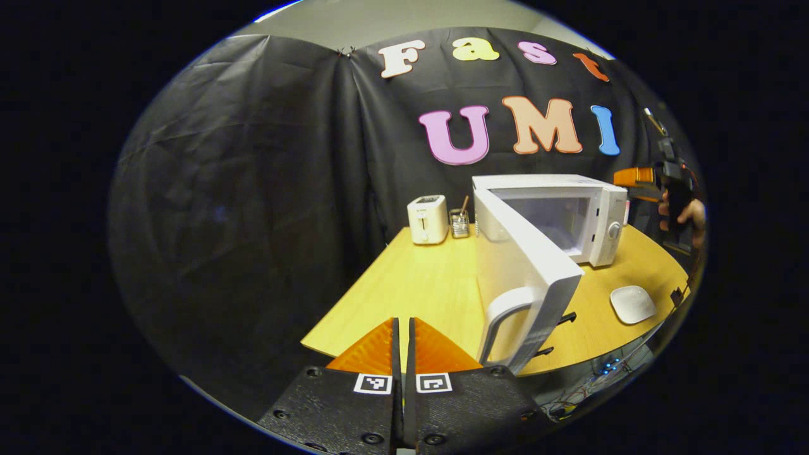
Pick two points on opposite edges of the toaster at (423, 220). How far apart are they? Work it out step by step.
Real size: about 13.5 cm
Edges: (409, 222), (447, 218)
Size in the image = sqrt((447 - 409)^2 + (222 - 218)^2) = 38 px
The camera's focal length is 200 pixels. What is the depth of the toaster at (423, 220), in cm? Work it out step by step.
Depth = focal length * real size / size in the image = 200 * 13.5 / 38 = 71.1 cm
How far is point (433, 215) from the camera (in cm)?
65.9
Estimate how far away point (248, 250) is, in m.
0.42
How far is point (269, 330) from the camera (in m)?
0.43
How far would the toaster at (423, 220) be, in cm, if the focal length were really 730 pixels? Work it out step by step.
Depth = focal length * real size / size in the image = 730 * 13.5 / 38 = 259.3 cm
